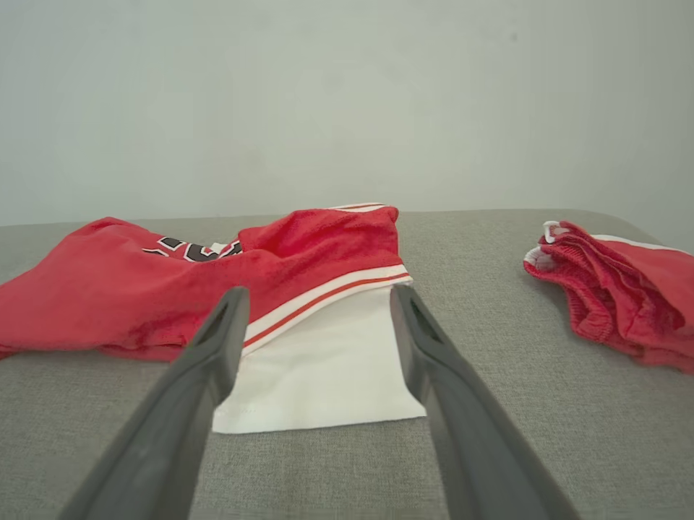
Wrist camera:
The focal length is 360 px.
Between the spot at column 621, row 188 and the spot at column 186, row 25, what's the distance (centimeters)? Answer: Just about 75.9 centimeters.
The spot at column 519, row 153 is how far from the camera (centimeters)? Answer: Approximately 60.6 centimeters.
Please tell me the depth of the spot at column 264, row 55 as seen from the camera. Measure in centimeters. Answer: Depth: 54.5 centimeters.
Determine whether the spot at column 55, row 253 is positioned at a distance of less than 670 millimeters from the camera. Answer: yes
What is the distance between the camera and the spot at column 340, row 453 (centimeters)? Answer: That's 18.2 centimeters.
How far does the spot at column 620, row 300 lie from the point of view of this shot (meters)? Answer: The spot at column 620, row 300 sits about 0.227 meters away.
